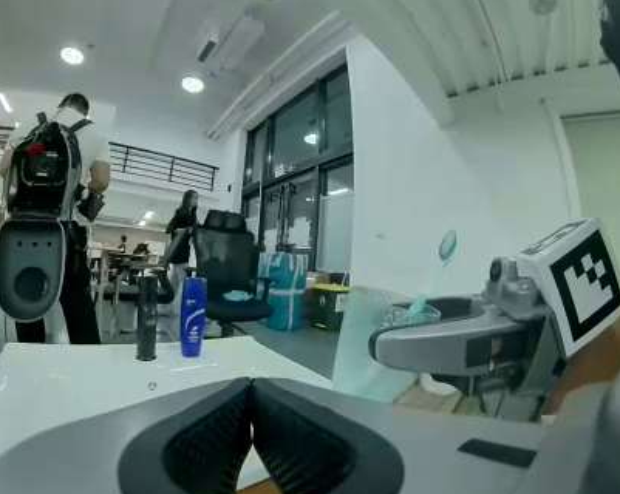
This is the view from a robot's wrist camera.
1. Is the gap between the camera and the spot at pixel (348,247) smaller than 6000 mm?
Yes
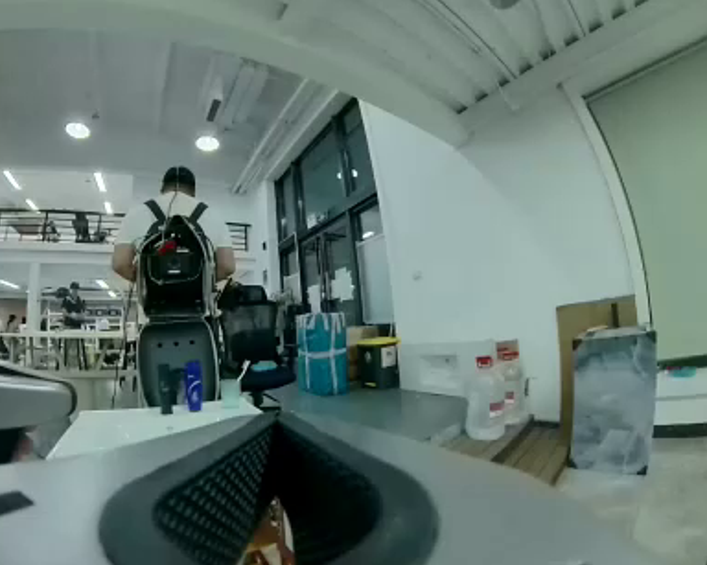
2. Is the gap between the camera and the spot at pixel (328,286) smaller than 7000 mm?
Yes
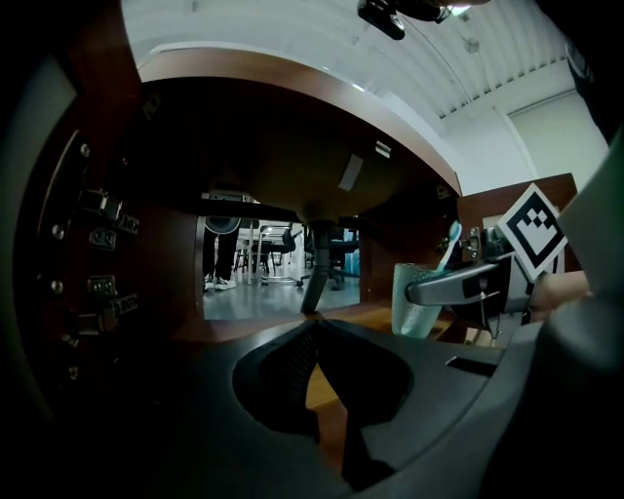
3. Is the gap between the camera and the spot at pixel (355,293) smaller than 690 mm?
No
